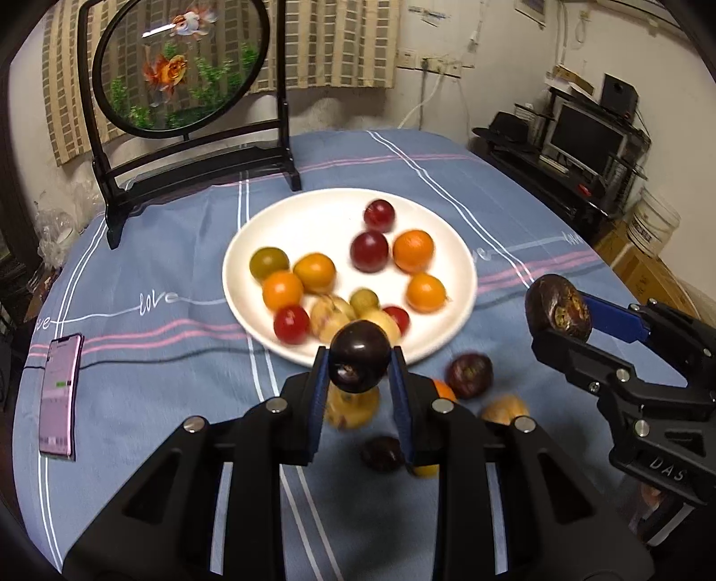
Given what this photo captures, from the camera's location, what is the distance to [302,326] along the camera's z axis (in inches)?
8.18

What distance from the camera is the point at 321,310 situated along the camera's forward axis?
0.21m

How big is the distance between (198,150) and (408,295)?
105.8 cm

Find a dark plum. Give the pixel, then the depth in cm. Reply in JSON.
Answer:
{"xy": [358, 358], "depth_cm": 10.4}

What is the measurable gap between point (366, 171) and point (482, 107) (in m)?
1.13

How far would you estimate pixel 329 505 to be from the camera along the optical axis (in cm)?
14.2

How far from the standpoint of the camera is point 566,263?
0.31 metres

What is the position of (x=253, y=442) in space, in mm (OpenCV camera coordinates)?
(-28, 42, 60)

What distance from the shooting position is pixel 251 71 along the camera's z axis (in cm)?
31.0

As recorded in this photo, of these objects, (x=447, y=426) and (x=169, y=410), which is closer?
(x=447, y=426)

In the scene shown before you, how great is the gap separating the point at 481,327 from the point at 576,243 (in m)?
0.29

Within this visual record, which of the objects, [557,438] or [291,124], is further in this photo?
[291,124]

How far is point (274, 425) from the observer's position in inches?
2.75

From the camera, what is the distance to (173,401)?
0.18 m

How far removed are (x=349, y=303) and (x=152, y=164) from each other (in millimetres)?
1099

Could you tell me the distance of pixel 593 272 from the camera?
1.001 feet

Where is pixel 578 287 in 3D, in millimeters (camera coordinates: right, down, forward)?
(295, 5, 281)

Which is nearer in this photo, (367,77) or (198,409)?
(198,409)
